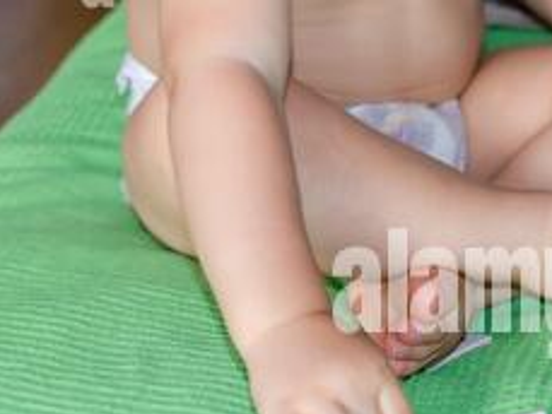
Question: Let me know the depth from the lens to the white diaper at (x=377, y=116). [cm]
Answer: Looks like 128.6 centimetres.

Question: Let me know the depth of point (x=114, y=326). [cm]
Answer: Looks like 121.2 centimetres.

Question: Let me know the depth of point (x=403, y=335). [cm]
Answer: Looks like 116.1 centimetres.

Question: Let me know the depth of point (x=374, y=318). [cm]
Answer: Looks like 118.1 centimetres.

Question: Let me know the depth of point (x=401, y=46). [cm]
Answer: Looks like 129.0 centimetres.

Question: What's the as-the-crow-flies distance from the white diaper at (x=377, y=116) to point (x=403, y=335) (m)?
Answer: Just about 0.167 metres.

